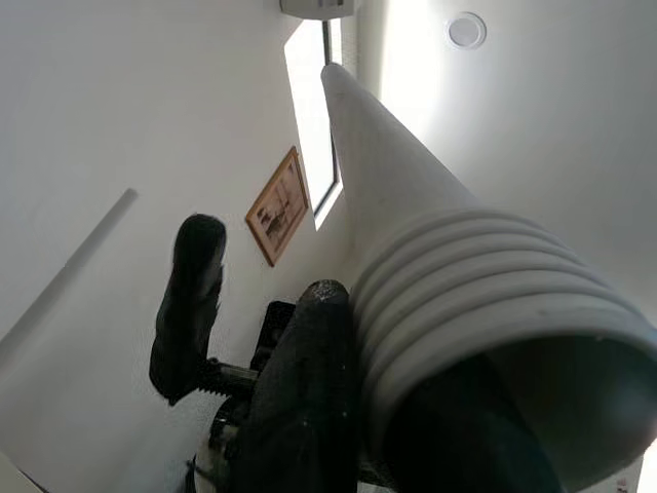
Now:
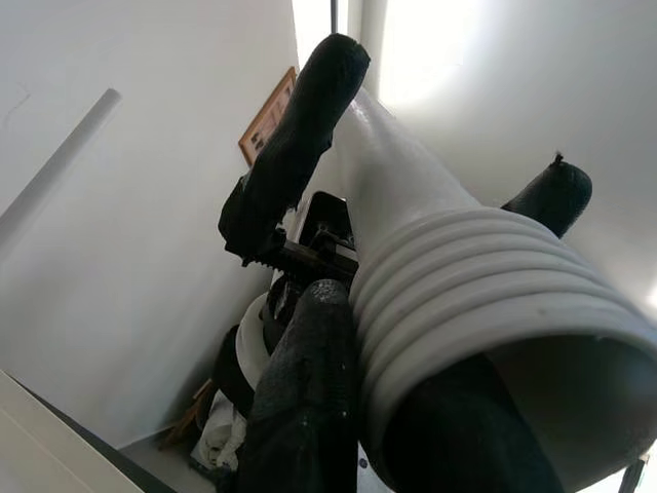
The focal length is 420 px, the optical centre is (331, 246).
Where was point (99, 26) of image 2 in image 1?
[117, 131]
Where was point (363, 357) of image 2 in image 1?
on the gripper
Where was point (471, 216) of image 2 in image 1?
on the gripper
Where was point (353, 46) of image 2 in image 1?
moved
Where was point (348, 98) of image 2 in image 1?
moved
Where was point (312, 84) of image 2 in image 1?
moved
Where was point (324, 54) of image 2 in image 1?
moved
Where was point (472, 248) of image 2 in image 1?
on the gripper
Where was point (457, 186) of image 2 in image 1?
on the gripper
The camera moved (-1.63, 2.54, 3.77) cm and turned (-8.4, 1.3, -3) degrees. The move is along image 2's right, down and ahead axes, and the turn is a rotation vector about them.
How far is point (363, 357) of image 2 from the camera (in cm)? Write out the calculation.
Same point in image 1: it moves with the camera, so can't triangulate
Depth by eye ~ 6.7 cm
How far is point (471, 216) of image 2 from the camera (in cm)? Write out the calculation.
Same point in image 1: it moves with the camera, so can't triangulate
Depth by eye ~ 7.2 cm
